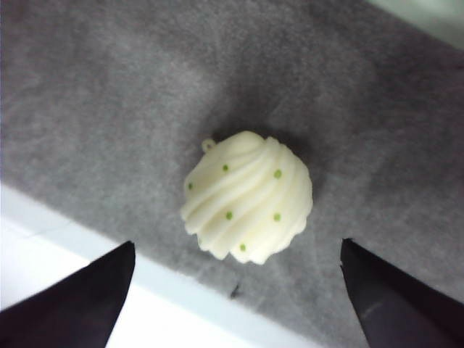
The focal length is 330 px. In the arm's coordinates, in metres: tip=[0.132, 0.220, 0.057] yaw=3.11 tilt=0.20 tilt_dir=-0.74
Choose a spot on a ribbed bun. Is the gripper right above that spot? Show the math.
Ribbed bun: at (248, 196)
Where the gripper would land: (243, 240)
Offset right in the picture ≈ 0.001 m
Offset up in the picture ≈ 0.018 m
Picture right, in the arm's axes = (cos(yaw), sin(yaw)) = (cos(3.11), sin(3.11)) = (-1.000, 0.032)
Picture up, in the arm's axes = (-sin(yaw), cos(yaw)) = (-0.032, -1.000)
Move = offset right × picture right + offset up × picture up = 0.001 × (-1.000, 0.032) + 0.018 × (-0.032, -1.000) = (-0.002, -0.018) m
New position = tip + move = (0.132, 0.220) + (-0.002, -0.018) = (0.130, 0.202) m
Distance to move = √((-0.002)² + (-0.018)²) = 0.018 m
Lined up (within 0.02 m)? 0.018 < 0.02, so yes
